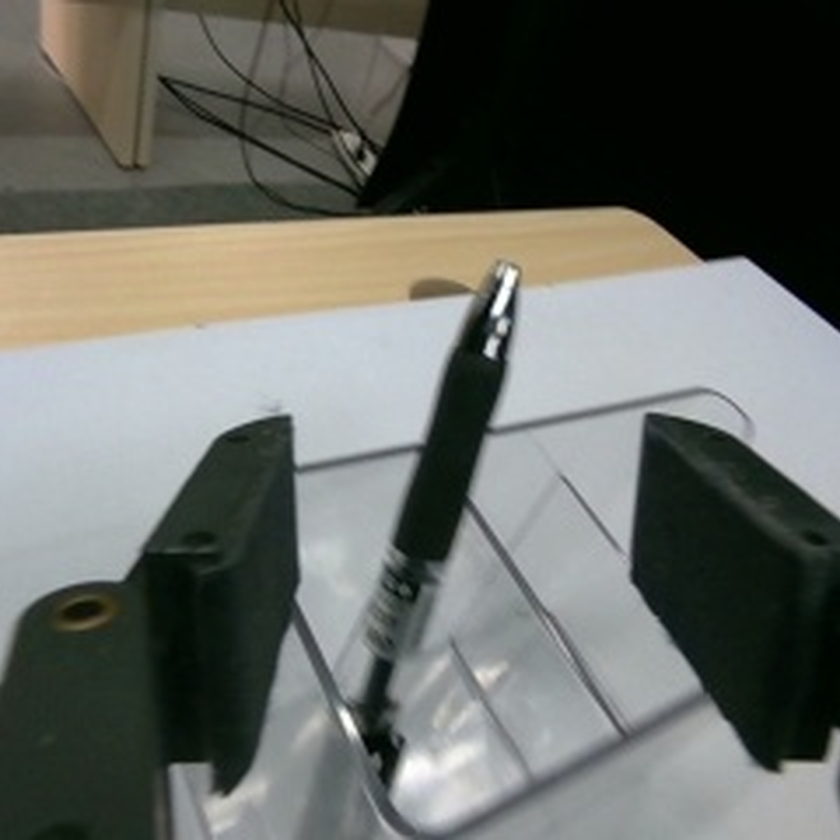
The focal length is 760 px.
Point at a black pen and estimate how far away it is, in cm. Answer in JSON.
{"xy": [470, 386], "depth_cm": 13.2}
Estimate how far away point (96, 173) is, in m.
1.61
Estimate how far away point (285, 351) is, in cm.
30.9
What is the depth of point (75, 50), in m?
1.70
